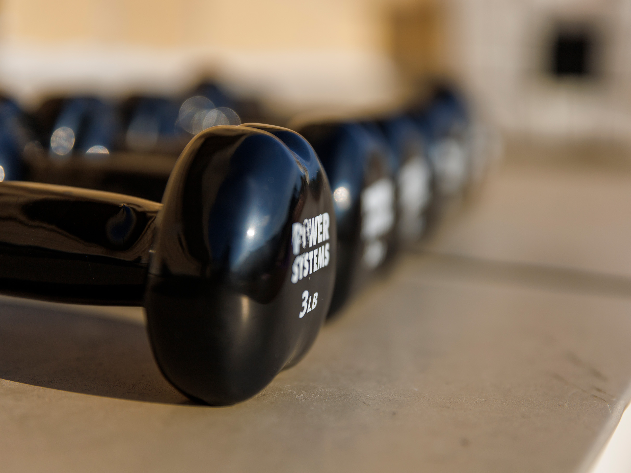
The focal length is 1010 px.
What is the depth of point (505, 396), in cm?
30.8
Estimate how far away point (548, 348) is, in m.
0.344
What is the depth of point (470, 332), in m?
0.357
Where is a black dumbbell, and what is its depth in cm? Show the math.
Location: (357, 199)
Opposite edges: (344, 120), (365, 278)
Span in the image = sqrt((365 - 344)**2 + (278 - 120)**2) = 159 px
Real span ~ 5.6 cm
Depth = focal length * real span / span in the image = 1010 * 5.6 / 159 = 35.6 cm
